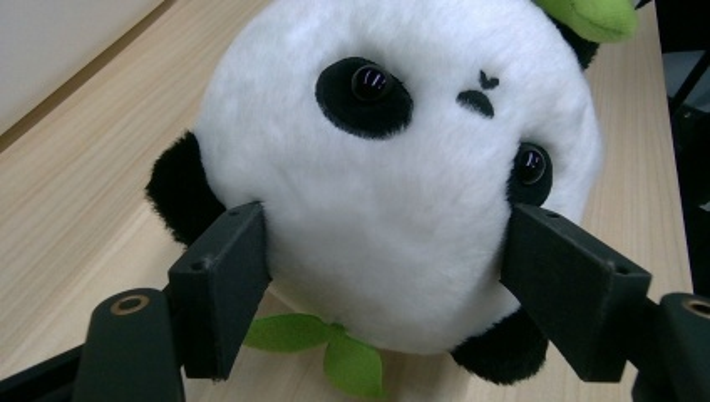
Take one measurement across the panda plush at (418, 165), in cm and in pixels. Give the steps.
Actual size ≈ 10.2 cm
Opposite edges: (203, 103), (581, 212)
Apparent size = sqrt((581 - 203)^2 + (212 - 103)^2) = 393 px
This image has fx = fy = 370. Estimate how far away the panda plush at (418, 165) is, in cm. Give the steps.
Depth = focal length * actual size / apparent size = 370 * 10.2 / 393 = 9.6 cm
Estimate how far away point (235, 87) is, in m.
0.100
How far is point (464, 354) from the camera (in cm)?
10.9
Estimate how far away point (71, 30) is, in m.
0.195
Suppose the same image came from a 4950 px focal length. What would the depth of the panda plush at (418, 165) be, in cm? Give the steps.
Depth = focal length * actual size / apparent size = 4950 * 10.2 / 393 = 128.5 cm
